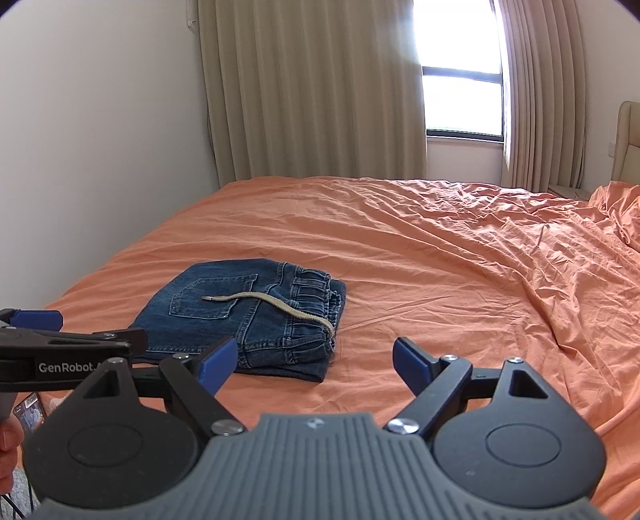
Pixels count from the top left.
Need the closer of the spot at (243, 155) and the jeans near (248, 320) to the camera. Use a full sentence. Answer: Comparing the spot at (243, 155) and the jeans near (248, 320), the smaller distance from the camera belongs to the jeans near (248, 320).
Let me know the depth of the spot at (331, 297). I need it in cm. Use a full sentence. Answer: The depth of the spot at (331, 297) is 49.8cm.
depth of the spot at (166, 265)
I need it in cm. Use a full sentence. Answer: The estimated depth of the spot at (166, 265) from the camera is 66.4cm.
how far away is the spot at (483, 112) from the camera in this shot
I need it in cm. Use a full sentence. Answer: The distance between the lens and the spot at (483, 112) is 171.0cm.
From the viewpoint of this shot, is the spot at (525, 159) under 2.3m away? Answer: yes
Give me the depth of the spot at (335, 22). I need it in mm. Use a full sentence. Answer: From the viewpoint of this photo, the spot at (335, 22) is 1409mm away.
